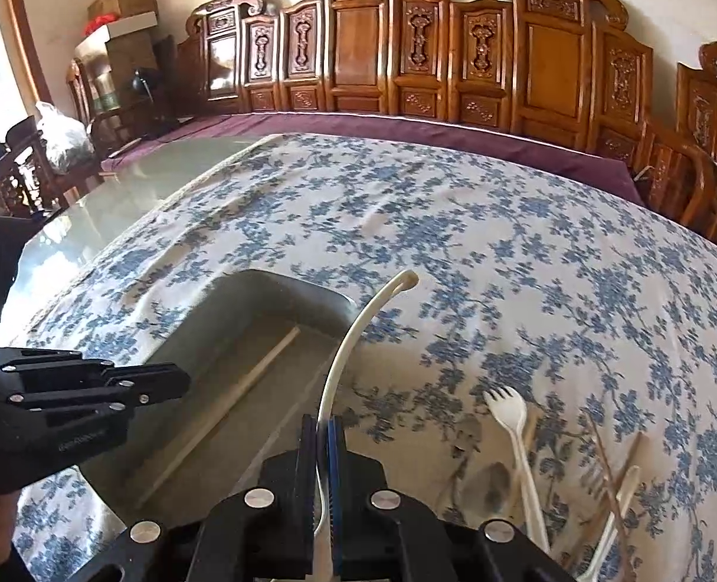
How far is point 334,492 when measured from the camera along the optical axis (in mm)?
79

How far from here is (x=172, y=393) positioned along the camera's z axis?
190 mm

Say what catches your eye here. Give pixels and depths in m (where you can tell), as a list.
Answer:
- wooden chopstick (235, 394): 0.261 m
- white ladle (342, 352)
- grey metal tray (205, 318): 0.270 m
- white plastic fork (511, 412): 0.219 m

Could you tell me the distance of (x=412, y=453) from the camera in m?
0.222

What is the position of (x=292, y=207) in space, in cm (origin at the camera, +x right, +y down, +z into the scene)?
(-8.7, -11.3, 47.7)

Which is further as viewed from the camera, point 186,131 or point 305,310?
point 186,131

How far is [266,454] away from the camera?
0.736ft

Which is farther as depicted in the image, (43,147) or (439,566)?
(43,147)

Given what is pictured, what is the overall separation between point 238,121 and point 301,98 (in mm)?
278

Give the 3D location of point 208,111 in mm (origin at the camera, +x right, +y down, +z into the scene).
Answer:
(-729, -946, 1589)

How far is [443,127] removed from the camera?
1.078 metres

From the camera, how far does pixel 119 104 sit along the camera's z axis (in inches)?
53.87

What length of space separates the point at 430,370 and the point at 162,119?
187.7 centimetres

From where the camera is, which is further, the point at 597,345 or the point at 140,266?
the point at 140,266

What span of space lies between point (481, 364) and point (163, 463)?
0.255 metres

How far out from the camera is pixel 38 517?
0.542 ft

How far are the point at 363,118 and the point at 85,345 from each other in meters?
1.153

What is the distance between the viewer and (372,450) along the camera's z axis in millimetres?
226
